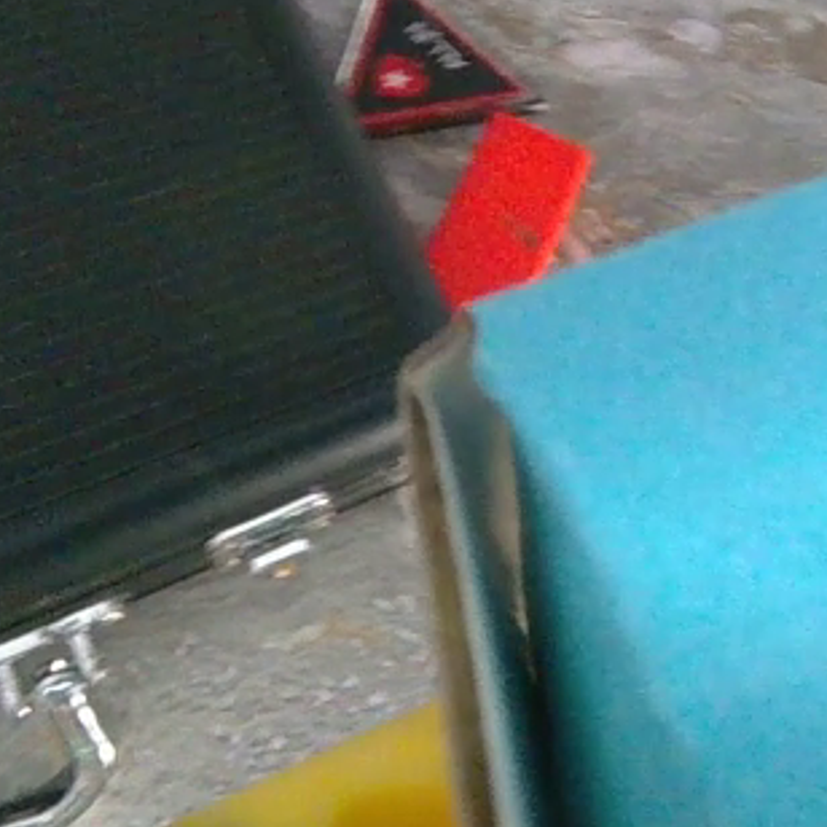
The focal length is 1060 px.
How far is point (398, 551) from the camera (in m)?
0.270
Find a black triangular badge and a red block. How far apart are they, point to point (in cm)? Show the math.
Black triangular badge: pixel (412, 76), depth ≈ 31.3 cm
Red block: pixel (508, 213), depth ≈ 27.9 cm
Offset in the image plane ≈ 5.4 cm
Depth offset = 31.3 - 27.9 = 3.4 cm
Distance = sqrt(offset in the image plane^2 + depth offset^2) = sqrt(5.4^2 + 3.4^2) = 6.4 cm
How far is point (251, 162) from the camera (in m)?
0.228
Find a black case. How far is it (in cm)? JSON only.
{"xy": [65, 291], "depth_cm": 20.9}
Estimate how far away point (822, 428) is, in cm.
6.5
